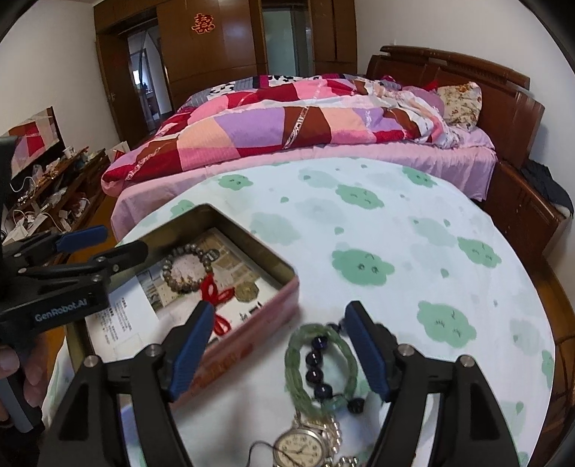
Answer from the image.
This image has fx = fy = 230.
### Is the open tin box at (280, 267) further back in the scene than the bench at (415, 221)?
No

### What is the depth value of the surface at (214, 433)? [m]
0.112m

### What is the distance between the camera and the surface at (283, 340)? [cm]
17.3cm

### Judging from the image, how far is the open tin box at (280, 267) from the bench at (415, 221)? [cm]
18.9cm

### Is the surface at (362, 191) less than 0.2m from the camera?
No

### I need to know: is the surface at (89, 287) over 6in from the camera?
No

